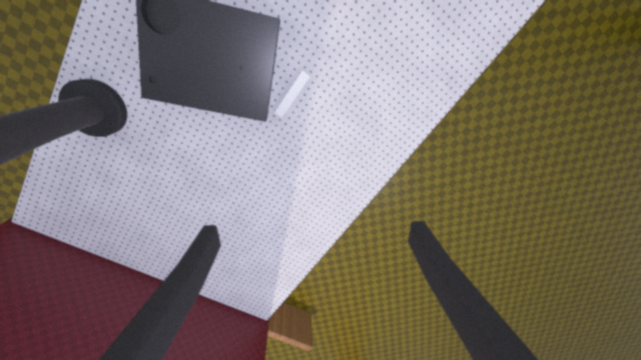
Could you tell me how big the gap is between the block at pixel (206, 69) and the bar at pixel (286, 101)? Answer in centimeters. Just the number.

1.1

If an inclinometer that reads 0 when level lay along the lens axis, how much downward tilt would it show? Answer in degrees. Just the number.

64

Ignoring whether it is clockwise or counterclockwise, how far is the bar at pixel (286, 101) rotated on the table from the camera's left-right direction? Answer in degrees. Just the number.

53

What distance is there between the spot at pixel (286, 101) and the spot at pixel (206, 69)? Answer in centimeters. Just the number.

13.0

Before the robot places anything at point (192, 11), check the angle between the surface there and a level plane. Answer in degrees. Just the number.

0

